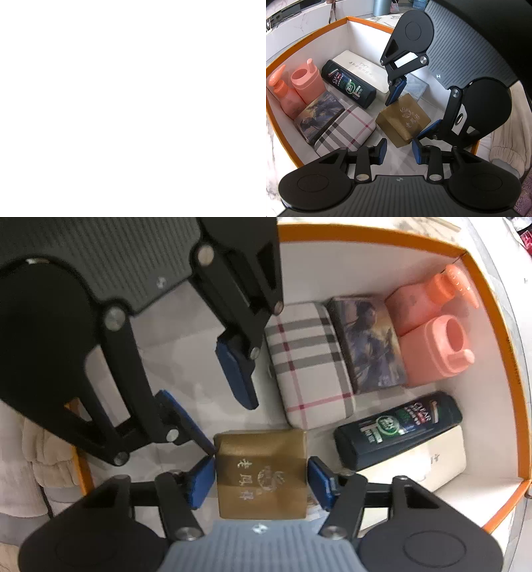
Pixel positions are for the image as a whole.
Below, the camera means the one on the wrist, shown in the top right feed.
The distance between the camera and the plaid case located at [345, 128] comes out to 180 millimetres.
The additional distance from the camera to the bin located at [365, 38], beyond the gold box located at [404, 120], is 32 millimetres.
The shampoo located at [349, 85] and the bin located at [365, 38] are 101 millimetres apart.
